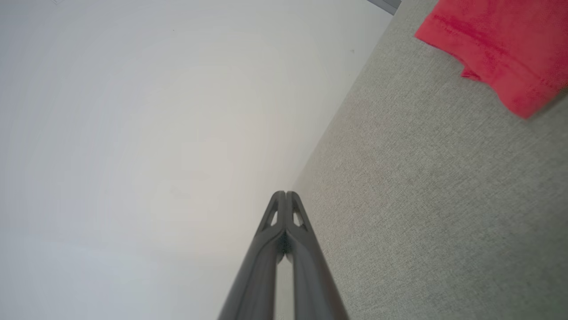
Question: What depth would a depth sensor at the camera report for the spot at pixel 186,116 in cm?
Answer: 52.4 cm

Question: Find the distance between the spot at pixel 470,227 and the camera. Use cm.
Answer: 13.6 cm

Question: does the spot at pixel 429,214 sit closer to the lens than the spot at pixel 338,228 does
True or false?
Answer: True

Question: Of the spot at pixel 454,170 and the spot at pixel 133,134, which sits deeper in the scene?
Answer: The spot at pixel 133,134

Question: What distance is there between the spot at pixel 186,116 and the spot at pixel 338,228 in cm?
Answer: 43.8 cm

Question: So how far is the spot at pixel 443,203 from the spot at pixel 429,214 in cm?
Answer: 1.3 cm

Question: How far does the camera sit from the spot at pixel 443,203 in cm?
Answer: 15.6 cm

